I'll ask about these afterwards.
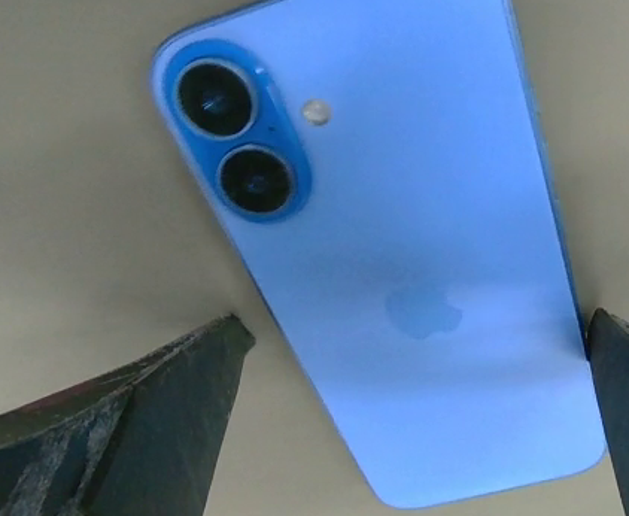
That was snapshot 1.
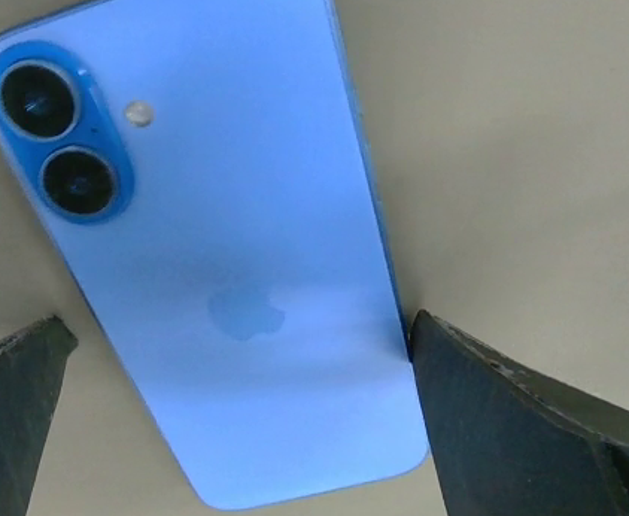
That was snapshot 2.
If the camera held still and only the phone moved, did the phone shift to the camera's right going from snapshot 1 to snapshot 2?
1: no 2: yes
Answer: 1
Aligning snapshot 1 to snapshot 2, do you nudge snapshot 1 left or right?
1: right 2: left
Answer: 2
